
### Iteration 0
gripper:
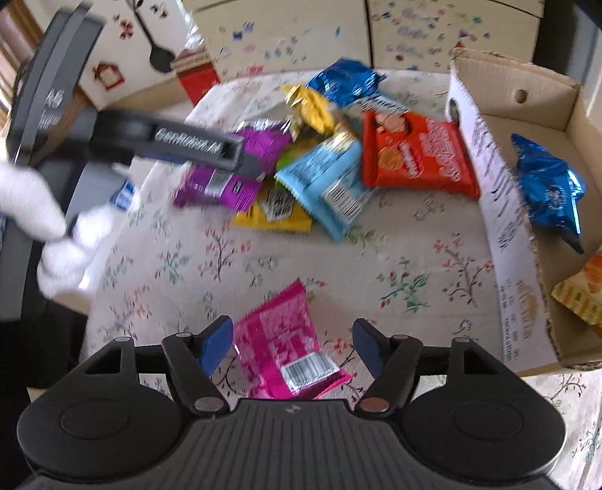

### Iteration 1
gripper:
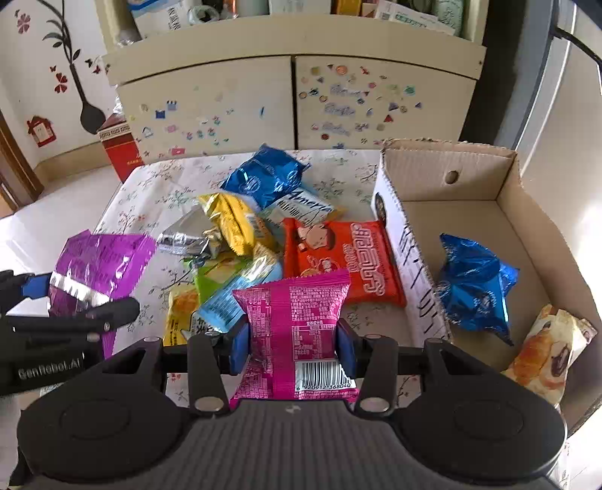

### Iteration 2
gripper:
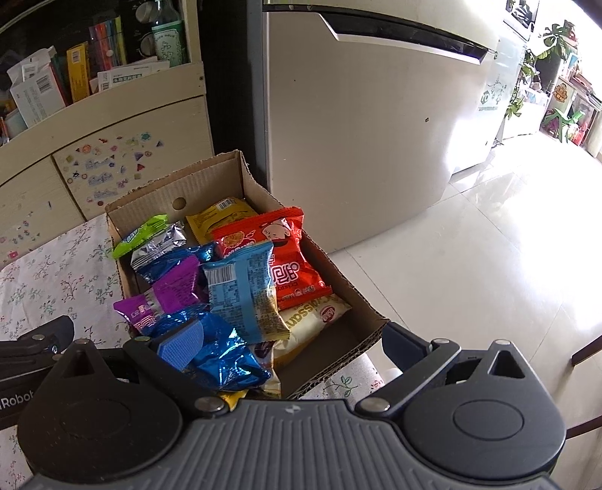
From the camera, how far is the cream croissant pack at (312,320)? 0.236 metres.
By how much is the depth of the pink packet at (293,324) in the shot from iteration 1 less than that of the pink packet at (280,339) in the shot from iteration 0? 0.057 metres.
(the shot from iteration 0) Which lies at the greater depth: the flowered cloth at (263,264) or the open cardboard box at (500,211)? The flowered cloth.
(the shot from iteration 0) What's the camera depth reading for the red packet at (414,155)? 0.207 metres.
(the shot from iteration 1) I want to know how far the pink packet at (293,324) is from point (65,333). 0.115 metres.
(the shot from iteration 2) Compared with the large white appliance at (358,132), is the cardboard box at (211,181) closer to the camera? Yep.
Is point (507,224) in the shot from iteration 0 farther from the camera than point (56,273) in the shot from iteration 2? Nope.
